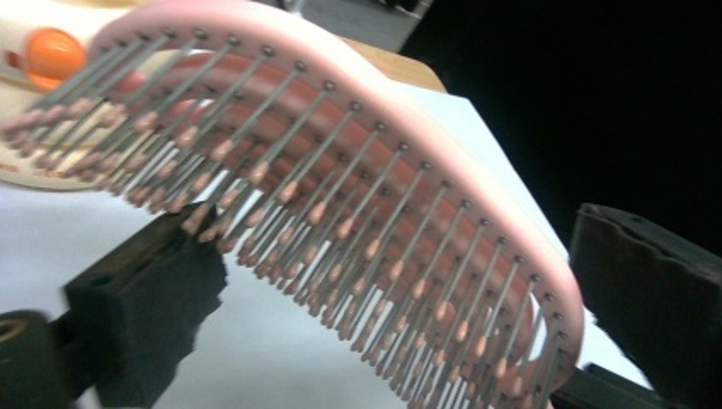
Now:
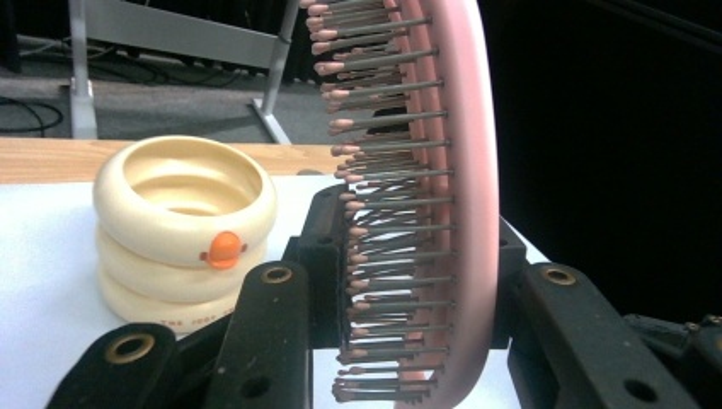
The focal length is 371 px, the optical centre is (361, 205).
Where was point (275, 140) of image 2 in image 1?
hidden
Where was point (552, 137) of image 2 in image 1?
[597, 102]
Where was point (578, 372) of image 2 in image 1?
on the gripper
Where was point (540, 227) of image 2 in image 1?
[551, 197]
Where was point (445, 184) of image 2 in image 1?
moved
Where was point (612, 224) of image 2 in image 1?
[630, 210]
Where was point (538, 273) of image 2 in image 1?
on the gripper
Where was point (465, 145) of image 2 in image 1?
moved
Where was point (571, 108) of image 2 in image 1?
[630, 72]
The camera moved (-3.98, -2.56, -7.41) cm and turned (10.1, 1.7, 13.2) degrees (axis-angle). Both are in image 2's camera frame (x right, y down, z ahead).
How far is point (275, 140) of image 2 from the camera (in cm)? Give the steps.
Same point in image 1: hidden, so can't triangulate
Depth by eye ~ 168.9 cm
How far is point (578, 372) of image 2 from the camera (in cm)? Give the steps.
Same point in image 1: it moves with the camera, so can't triangulate
Depth by eye ~ 5.2 cm
